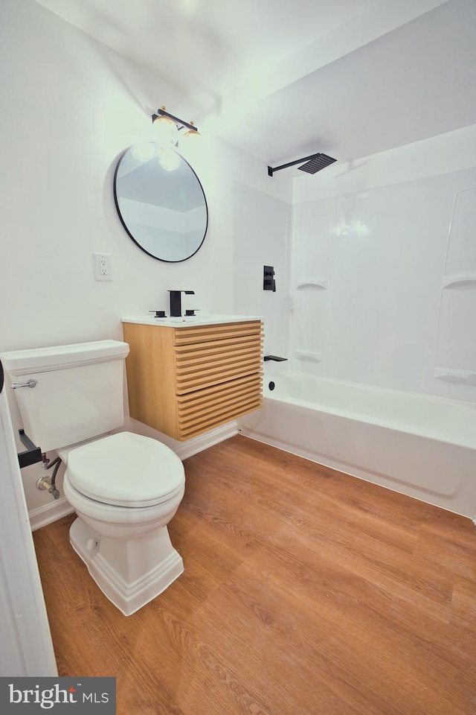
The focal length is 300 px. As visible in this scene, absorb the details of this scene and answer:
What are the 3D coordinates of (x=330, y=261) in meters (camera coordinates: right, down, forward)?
(0.78, -0.81, 2.53)

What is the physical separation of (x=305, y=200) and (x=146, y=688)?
9.90 feet

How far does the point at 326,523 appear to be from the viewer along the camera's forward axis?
4.62 ft

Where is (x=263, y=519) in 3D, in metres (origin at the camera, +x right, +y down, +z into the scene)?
(0.12, 0.77, 1.43)

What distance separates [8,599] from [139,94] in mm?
2051

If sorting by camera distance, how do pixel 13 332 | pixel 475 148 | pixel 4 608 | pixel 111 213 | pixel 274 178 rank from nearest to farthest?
pixel 4 608 < pixel 13 332 < pixel 111 213 < pixel 475 148 < pixel 274 178

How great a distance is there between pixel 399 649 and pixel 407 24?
226 cm

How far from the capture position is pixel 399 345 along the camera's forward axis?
2.26 meters

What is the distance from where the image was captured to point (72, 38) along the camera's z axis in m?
1.29

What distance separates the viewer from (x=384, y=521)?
142cm

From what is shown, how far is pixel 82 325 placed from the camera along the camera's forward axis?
145 centimetres

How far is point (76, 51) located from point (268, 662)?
2399mm

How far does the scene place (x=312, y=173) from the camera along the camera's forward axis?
7.86 feet

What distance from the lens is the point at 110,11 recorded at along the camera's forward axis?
1.24 metres

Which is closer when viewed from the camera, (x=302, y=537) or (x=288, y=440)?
(x=302, y=537)

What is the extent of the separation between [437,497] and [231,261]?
73.9 inches

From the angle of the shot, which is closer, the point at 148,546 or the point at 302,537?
the point at 148,546

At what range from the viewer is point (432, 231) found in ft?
6.73

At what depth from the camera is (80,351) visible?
1240 millimetres

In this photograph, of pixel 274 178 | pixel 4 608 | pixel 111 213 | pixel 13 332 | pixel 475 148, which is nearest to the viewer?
pixel 4 608

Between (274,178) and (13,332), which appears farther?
(274,178)

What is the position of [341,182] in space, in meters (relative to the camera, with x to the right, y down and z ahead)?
(0.83, -1.40, 2.40)

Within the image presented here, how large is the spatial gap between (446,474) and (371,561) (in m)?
0.59
